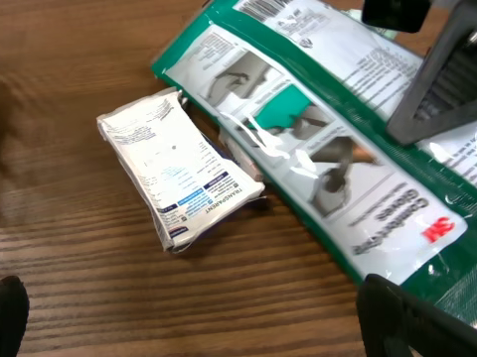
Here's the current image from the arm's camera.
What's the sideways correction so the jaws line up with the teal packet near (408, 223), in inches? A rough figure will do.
5 inches to the right
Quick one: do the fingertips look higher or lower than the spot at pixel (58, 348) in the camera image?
higher
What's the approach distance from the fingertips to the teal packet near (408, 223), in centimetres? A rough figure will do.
~8 centimetres
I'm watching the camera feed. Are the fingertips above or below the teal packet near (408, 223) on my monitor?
below
